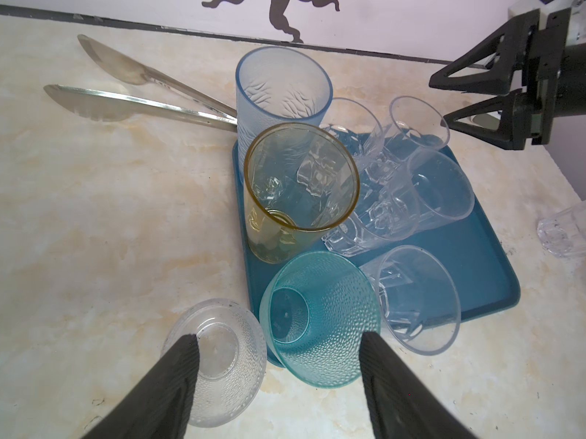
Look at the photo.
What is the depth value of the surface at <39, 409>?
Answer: Estimated at 185 mm.
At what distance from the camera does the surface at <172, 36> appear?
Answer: Roughly 372 mm.
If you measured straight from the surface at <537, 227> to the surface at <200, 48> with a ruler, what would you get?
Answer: Looks like 635 mm.
